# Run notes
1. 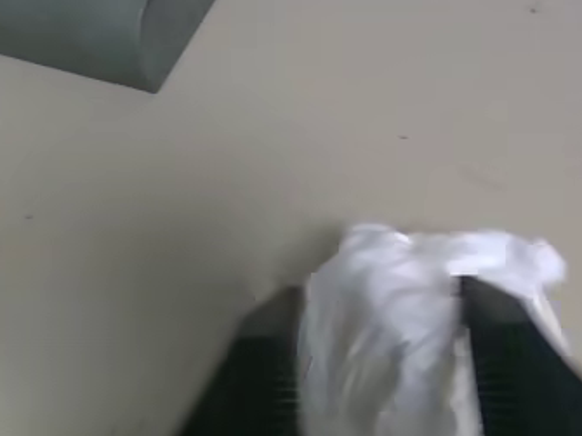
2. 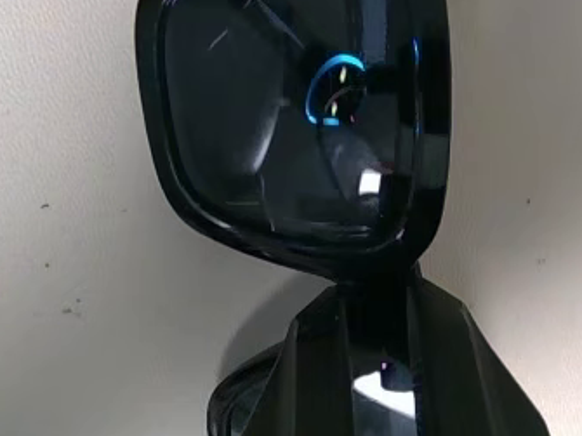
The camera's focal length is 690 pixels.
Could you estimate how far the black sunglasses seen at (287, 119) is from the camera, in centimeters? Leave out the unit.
12.4
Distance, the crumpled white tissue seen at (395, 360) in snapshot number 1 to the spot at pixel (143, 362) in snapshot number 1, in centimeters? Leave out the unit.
6.3
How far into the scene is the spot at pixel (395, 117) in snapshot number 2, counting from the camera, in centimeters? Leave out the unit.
12.1
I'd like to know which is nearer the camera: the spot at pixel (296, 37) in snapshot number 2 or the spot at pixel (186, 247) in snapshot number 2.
spot at pixel (296, 37) in snapshot number 2
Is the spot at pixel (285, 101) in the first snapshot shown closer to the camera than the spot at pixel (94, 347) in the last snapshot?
No
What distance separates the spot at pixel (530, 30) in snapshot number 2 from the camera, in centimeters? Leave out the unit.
13.9
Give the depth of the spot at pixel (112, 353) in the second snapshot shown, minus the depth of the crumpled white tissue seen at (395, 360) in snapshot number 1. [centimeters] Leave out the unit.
2.5
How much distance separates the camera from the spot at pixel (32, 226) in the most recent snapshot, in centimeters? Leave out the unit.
14.4
